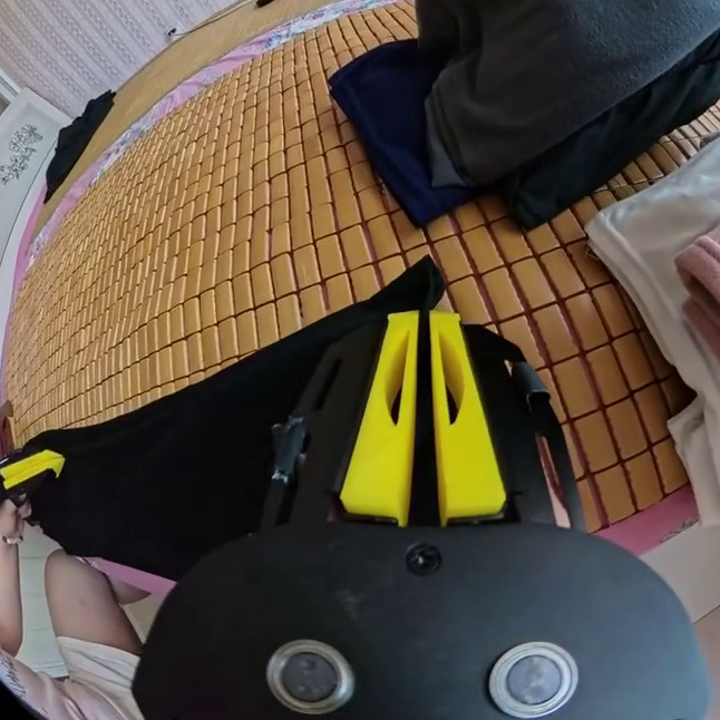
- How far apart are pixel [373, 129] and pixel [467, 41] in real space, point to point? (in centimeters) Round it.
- I get 14 centimeters.
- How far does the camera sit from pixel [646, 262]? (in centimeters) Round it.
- That's 16 centimeters.
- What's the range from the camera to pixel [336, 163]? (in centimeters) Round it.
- I'd estimate 34 centimeters.
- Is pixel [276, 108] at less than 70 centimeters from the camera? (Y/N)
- Y
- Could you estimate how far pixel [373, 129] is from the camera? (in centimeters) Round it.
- Maybe 28 centimeters.
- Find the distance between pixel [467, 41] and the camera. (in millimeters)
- About 199 millimeters.
